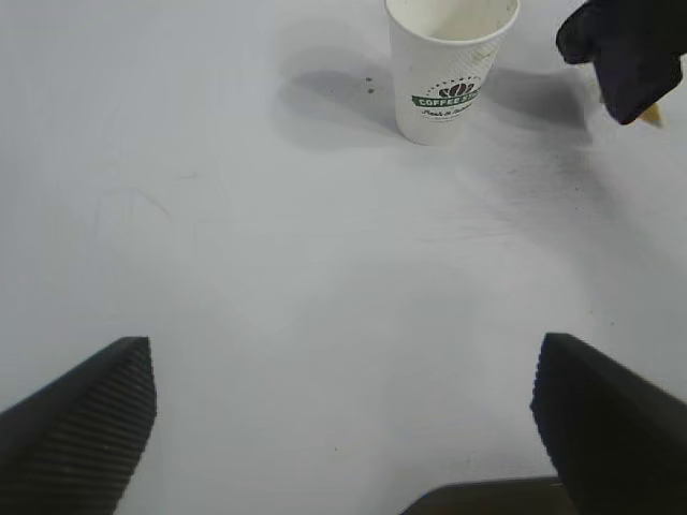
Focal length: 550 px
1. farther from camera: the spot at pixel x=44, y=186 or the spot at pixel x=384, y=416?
The spot at pixel x=44, y=186
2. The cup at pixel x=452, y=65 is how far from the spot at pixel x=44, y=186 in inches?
Approximately 12.5 inches
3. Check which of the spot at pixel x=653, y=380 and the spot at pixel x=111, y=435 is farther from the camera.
The spot at pixel x=653, y=380
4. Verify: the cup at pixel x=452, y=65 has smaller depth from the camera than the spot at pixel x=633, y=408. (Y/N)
N
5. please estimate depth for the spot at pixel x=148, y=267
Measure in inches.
Approximately 15.6 inches
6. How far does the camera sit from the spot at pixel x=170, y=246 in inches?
Approximately 15.9 inches
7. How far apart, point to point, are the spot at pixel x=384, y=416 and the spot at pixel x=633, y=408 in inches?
Approximately 10.7 inches
